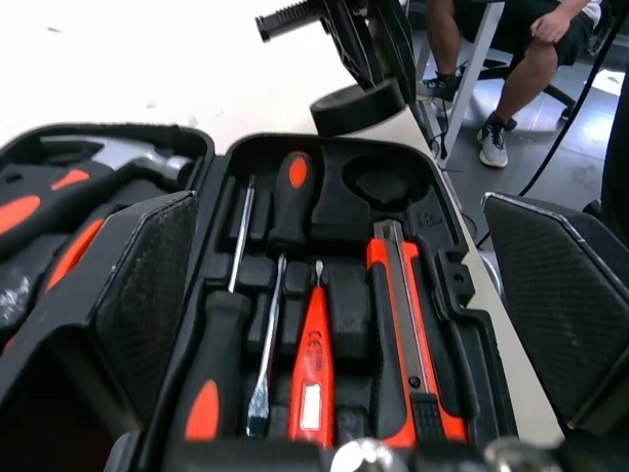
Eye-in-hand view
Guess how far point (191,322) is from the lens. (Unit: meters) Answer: 0.185 meters
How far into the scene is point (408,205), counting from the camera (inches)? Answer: 10.4 inches
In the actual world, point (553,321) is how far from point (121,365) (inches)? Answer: 2.9 inches
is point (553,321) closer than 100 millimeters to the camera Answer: Yes
